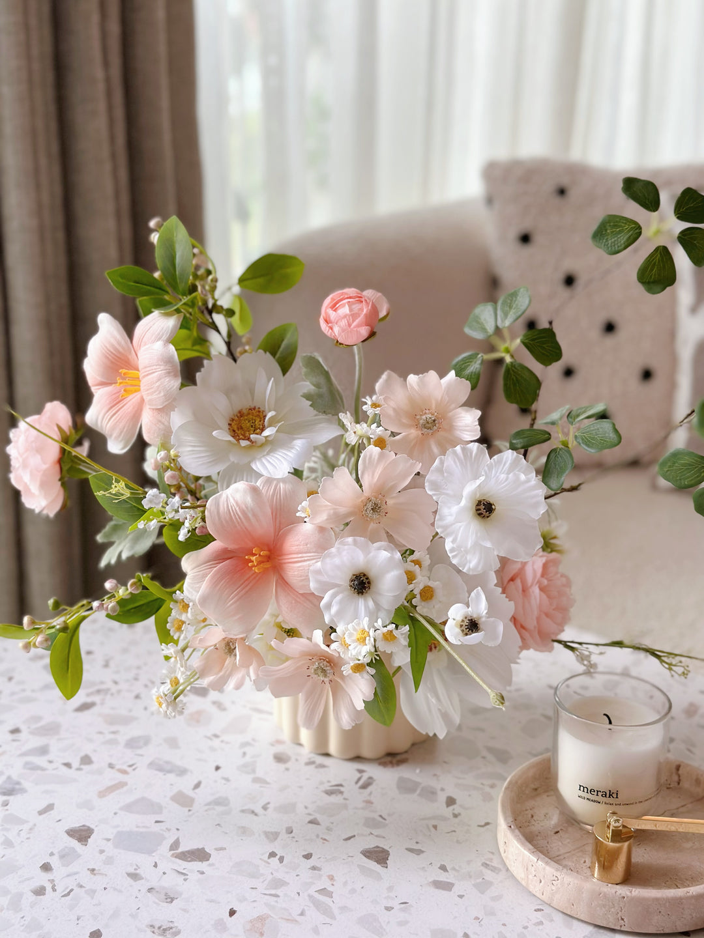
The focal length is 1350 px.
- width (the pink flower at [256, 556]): 10 cm
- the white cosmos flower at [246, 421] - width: 11 cm
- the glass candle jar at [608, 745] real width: 7 cm
